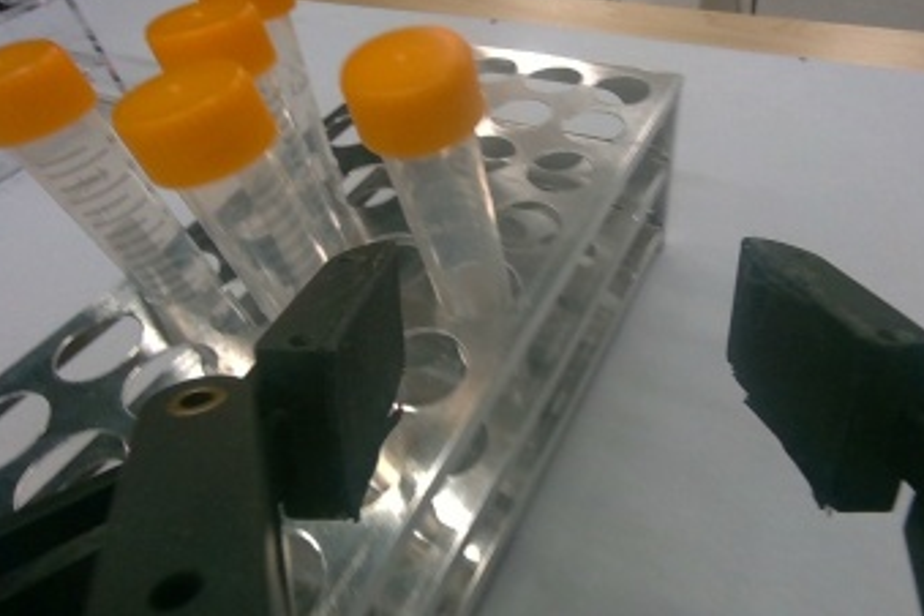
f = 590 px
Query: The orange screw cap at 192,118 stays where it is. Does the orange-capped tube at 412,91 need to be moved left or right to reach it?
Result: left
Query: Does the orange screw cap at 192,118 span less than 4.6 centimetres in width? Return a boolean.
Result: true
